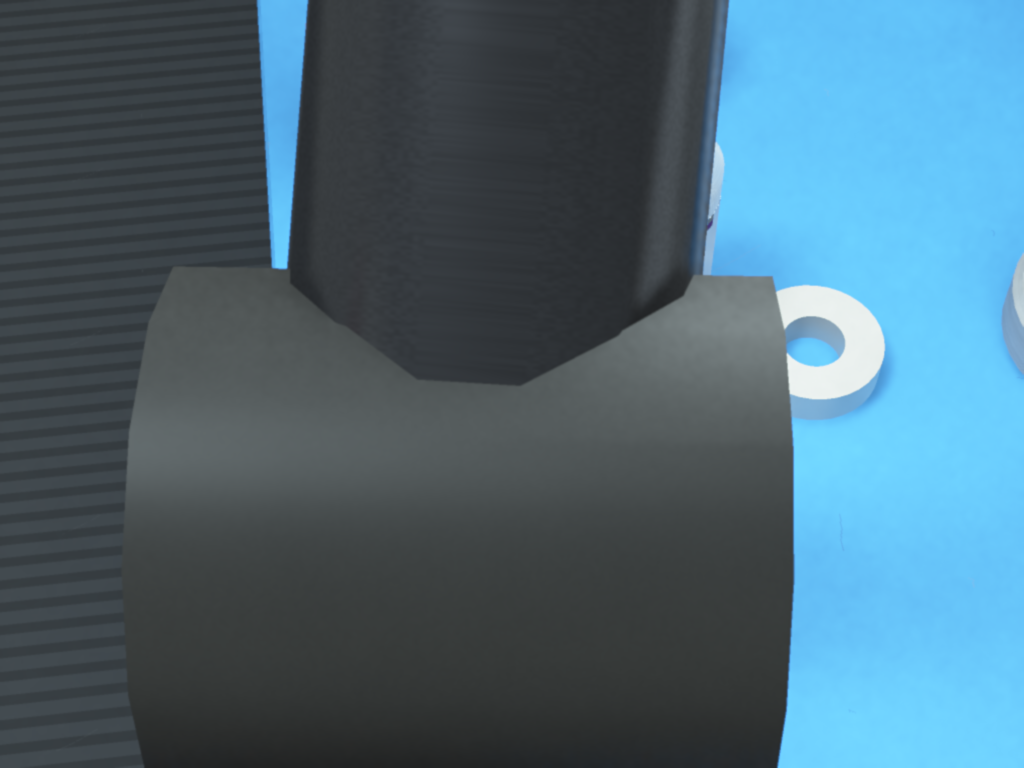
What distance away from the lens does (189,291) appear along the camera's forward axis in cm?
24.9

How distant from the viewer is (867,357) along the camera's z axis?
0.921 m

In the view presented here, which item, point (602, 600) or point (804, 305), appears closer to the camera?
point (602, 600)

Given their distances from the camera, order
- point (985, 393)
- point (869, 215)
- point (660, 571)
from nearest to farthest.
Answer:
point (660, 571) < point (985, 393) < point (869, 215)

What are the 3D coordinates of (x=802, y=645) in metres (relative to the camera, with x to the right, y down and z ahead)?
(0.135, 0.122, 0.851)

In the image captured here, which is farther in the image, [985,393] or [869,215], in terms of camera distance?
[869,215]

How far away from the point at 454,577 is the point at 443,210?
0.153 feet

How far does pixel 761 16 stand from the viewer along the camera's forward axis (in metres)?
1.087

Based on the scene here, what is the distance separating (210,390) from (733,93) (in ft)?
2.790

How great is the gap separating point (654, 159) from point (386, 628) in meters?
0.070

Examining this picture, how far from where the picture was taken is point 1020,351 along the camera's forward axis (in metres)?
0.927

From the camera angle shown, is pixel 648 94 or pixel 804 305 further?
pixel 804 305

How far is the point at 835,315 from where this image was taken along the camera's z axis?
3.073 ft

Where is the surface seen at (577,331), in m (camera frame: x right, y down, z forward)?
(0.008, -0.007, 0.236)

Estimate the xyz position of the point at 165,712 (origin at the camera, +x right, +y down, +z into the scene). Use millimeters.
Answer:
(-44, 42, 235)

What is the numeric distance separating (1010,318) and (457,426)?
74.9 centimetres

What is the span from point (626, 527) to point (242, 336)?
0.056 metres

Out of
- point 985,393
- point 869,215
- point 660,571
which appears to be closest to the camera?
point 660,571

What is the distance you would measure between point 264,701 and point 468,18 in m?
0.090

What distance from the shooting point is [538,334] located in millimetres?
234

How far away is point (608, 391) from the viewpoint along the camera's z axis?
0.234 meters

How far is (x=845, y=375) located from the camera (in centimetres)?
91.5

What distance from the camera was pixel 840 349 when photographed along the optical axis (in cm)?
94.0
